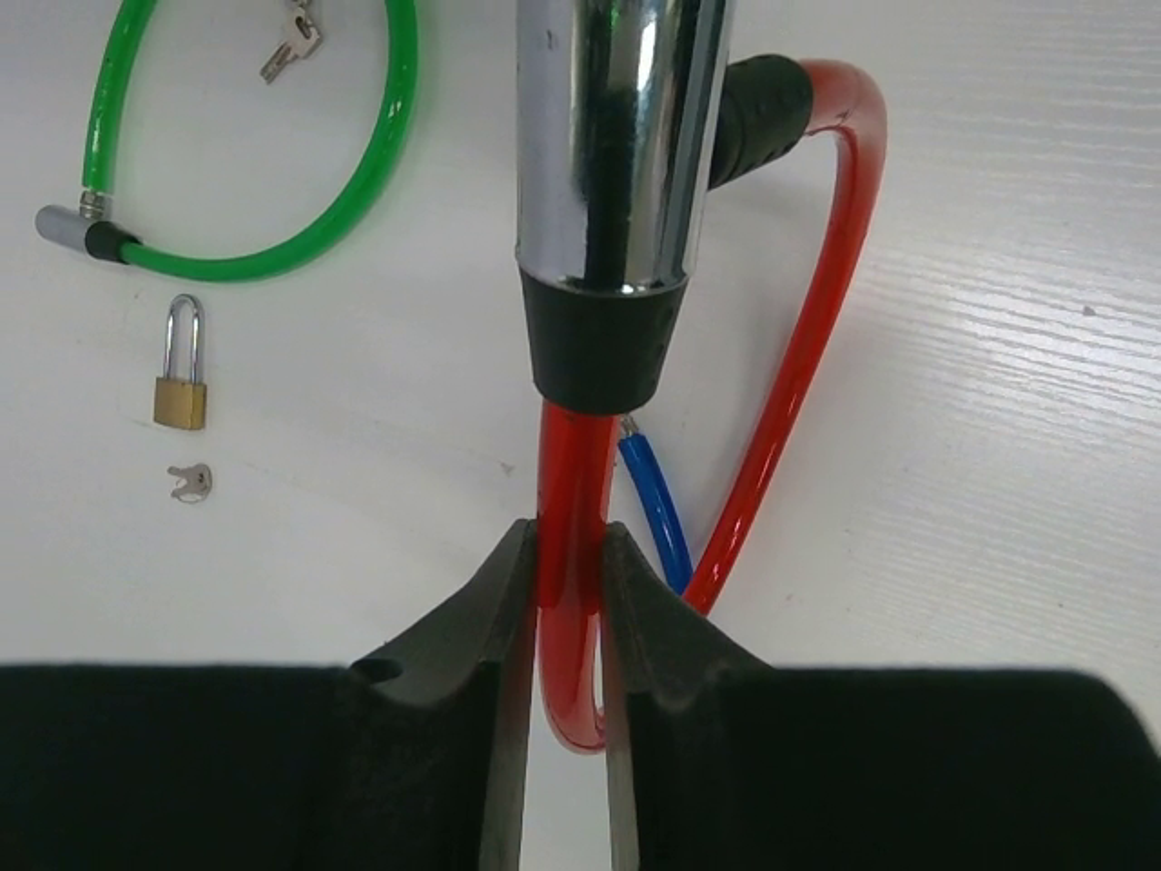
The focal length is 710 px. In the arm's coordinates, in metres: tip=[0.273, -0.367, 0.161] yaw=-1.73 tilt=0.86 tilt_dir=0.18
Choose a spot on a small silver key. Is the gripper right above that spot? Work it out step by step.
Small silver key: pixel (300, 31)
Where the gripper would land: (705, 464)
Error right in the picture ~ -0.194 m
Error up in the picture ~ 0.202 m
Picture right, in the arm's axes = (cos(yaw), sin(yaw)) = (cos(-1.73), sin(-1.73)) = (-0.159, -0.987)
Picture up, in the arm's axes = (-sin(yaw), cos(yaw)) = (0.987, -0.159)
Move = error right * picture right + error up * picture up = -0.194 * (-0.159, -0.987) + 0.202 * (0.987, -0.159) = (0.230, 0.159) m
New position = tip + move = (0.273, -0.367) + (0.230, 0.159) = (0.503, -0.208) m
Distance to move = sqrt(0.230**2 + 0.159**2) = 0.280 m
Lined up (within 0.02 m)? 0.280 >= 0.02, so no
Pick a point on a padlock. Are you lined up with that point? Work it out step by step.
Padlock: pixel (178, 400)
Where the gripper would land: (705, 464)
Error right in the picture ~ -0.288 m
Error up in the picture ~ 0.025 m
Picture right, in the arm's axes = (cos(yaw), sin(yaw)) = (cos(-1.73), sin(-1.73)) = (-0.159, -0.987)
Picture up, in the arm's axes = (-sin(yaw), cos(yaw)) = (0.987, -0.159)
Move = error right * picture right + error up * picture up = -0.288 * (-0.159, -0.987) + 0.025 * (0.987, -0.159) = (0.070, 0.280) m
New position = tip + move = (0.273, -0.367) + (0.070, 0.280) = (0.343, -0.087) m
Distance to move = sqrt(0.070**2 + 0.280**2) = 0.289 m
Lined up (within 0.02 m)? 0.289 >= 0.02, so no
